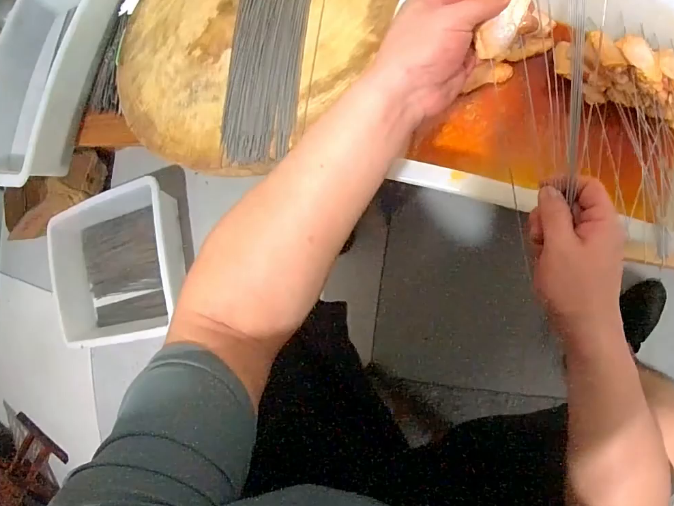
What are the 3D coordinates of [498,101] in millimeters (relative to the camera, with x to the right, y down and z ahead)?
(188, -189, 463)

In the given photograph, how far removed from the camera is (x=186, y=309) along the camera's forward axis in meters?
0.282

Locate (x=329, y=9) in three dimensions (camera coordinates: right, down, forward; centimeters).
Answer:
(-2.9, -29.6, 45.7)

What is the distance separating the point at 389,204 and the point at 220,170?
416mm

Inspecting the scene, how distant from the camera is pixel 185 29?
50.9 centimetres

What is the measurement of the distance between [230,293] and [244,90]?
290mm

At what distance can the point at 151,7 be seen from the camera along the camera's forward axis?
0.530 m

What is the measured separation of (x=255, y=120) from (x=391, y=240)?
16.77 inches

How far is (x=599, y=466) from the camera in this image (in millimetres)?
248

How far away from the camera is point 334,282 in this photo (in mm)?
827

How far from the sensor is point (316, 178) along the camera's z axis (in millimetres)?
283

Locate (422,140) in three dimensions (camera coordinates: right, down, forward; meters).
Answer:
(0.100, -0.138, 0.494)

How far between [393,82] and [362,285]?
576 millimetres

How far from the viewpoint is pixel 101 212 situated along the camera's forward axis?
0.833 m

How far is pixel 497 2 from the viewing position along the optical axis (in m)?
0.241

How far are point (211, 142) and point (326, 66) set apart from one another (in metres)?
0.159

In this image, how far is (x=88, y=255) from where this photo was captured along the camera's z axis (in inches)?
34.71
